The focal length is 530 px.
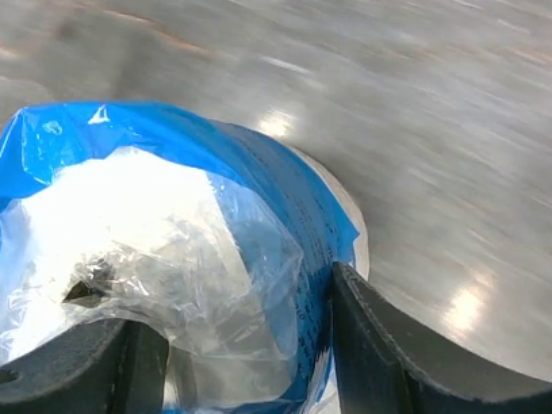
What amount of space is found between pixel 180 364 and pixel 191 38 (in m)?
0.171

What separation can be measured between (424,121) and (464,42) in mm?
36

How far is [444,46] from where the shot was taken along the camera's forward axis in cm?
22.1

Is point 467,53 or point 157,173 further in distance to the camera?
point 467,53

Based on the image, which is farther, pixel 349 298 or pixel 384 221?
pixel 384 221

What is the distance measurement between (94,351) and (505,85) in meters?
0.195

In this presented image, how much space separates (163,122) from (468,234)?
0.153 m

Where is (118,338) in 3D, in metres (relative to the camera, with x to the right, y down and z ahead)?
(-0.028, 0.023, 0.092)

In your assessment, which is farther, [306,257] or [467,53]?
[467,53]

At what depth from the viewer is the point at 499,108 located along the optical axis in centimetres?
21.8

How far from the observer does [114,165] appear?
0.382ft

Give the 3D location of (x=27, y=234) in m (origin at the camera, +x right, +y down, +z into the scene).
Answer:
(-0.057, 0.006, 0.120)

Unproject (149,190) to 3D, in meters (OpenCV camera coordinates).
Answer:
(-0.028, -0.004, 0.114)

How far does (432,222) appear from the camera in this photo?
226mm

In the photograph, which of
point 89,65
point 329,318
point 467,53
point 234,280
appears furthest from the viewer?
point 89,65

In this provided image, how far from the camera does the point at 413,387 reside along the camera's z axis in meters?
0.070

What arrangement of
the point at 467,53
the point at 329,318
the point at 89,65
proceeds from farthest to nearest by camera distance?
the point at 89,65 → the point at 467,53 → the point at 329,318

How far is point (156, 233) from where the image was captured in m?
0.113

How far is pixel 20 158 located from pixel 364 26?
0.158 metres

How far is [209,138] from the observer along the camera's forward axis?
120 mm

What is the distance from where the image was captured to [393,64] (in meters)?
0.226

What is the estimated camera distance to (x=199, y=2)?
9.46 inches

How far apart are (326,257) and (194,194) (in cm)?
4.7
